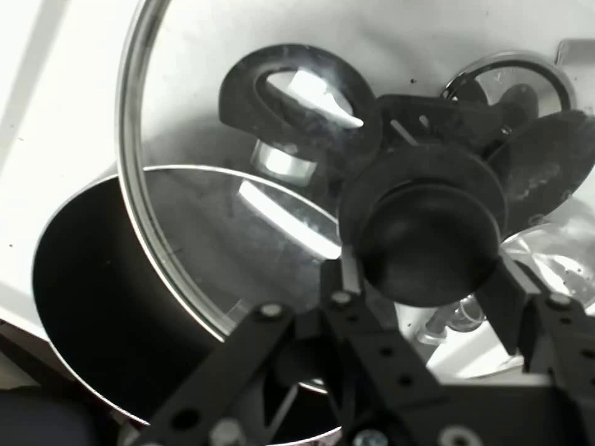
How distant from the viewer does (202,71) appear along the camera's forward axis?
33.5 cm

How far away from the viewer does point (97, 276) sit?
38.9 cm

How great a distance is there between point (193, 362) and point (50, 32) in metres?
0.29

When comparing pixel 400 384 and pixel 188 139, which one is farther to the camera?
pixel 188 139

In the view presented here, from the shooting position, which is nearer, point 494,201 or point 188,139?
point 494,201

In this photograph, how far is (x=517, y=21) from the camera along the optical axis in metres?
0.29

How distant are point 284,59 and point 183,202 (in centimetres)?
9.1

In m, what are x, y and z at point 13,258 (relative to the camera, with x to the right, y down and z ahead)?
(-0.265, 0.034, 0.452)

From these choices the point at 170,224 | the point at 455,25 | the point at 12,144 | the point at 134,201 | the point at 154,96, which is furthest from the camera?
the point at 12,144

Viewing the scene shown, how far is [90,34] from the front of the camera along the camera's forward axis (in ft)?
1.09

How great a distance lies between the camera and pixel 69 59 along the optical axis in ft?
1.13

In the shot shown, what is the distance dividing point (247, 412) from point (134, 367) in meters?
0.35

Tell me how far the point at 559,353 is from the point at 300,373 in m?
0.06

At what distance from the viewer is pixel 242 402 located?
0.09m

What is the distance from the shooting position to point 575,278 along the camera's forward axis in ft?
1.06

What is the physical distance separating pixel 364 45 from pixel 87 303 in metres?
0.29

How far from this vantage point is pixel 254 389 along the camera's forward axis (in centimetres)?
9.5

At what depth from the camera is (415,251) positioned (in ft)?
0.49

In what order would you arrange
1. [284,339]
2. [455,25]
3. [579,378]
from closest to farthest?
[579,378] < [284,339] < [455,25]

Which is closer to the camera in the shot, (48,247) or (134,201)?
(134,201)

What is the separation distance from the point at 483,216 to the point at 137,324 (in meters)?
0.36

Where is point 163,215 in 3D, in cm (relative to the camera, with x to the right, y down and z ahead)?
(-6.8, -0.4, 24.1)

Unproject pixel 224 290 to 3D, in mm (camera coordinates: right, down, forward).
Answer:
(-40, 38, 260)
